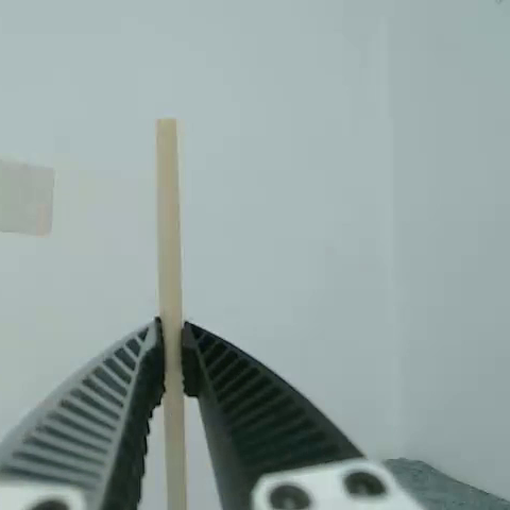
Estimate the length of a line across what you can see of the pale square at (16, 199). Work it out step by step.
Real span ≈ 6.3 cm
Endpoints: (13, 233), (20, 162)
Span in the image = √((20 - 13)² + (233 - 162)²) = 71 px
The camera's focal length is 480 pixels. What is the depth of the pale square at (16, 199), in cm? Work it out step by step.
Depth = focal length × real span / span in the image = 480 × 6.3 / 71 = 42.6 cm
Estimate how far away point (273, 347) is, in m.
0.574
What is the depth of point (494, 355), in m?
0.590
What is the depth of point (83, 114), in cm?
45.9
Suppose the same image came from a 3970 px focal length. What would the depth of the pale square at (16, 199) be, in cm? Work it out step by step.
Depth = focal length × real span / span in the image = 3970 × 6.3 / 71 = 352.3 cm
